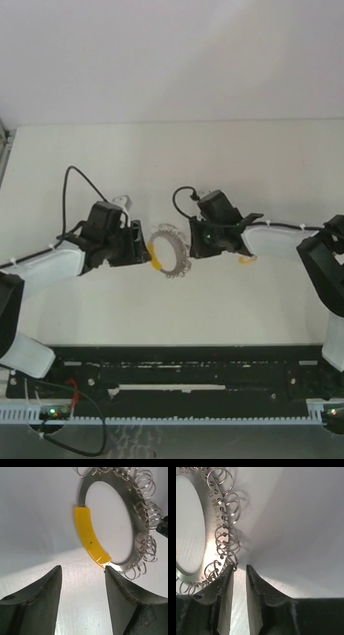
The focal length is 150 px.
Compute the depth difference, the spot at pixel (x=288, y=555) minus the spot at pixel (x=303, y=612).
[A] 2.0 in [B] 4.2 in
B
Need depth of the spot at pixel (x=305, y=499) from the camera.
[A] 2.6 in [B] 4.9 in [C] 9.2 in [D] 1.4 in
B
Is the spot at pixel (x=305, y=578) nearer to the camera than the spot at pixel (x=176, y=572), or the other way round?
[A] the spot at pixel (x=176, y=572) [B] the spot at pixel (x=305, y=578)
B
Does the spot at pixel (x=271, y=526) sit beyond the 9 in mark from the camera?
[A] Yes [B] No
B
